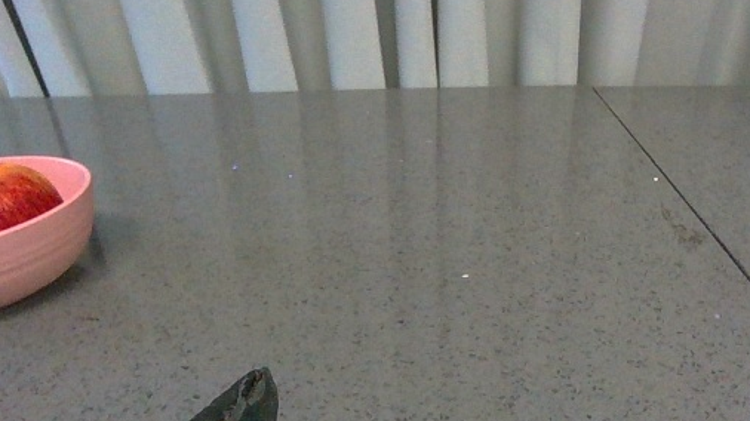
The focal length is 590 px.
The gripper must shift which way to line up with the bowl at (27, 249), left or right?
Left!
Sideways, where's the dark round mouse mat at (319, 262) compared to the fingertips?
I can't see the dark round mouse mat here.
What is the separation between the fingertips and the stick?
This photo doesn't show any stick.
